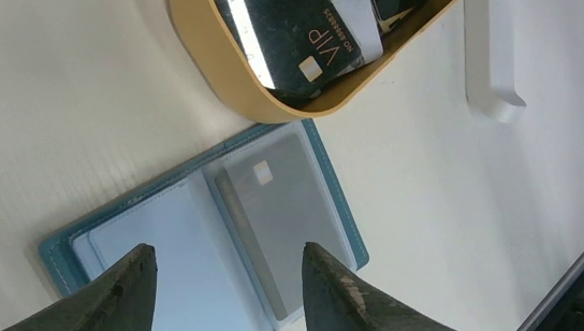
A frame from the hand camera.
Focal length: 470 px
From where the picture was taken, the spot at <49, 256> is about 17.5 centimeters away.
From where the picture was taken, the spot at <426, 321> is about 8.9 centimeters away.
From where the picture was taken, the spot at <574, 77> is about 46.6 centimeters away.
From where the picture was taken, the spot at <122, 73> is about 20.3 centimeters away.
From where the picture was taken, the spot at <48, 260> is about 17.4 centimeters away.
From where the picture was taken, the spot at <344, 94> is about 23.6 centimeters away.
